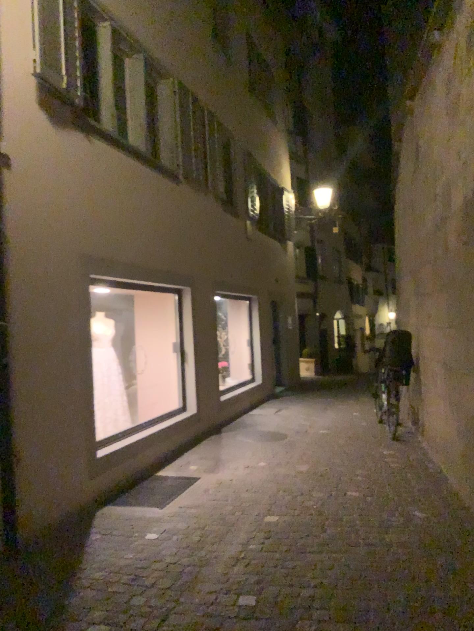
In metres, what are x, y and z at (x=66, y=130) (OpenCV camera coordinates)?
(-1.50, -1.58, 4.69)

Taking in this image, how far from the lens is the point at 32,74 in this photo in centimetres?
417

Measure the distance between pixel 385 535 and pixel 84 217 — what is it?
359 cm

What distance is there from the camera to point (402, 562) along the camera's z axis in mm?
3176

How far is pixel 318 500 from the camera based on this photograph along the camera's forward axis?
4.35m

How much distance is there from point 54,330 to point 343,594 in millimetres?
2929

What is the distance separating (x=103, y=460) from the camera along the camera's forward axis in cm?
495

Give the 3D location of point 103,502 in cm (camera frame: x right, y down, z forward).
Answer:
(-115, 170, 462)

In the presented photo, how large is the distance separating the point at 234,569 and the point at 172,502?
134 cm

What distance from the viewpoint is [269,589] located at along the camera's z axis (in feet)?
9.89

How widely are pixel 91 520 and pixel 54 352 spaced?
137 centimetres

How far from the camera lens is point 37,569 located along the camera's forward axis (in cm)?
339

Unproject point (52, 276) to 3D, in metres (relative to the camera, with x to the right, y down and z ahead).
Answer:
(-1.53, -0.27, 4.40)

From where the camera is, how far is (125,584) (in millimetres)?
3180

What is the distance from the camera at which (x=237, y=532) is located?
12.6 ft

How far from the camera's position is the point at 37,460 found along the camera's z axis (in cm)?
407
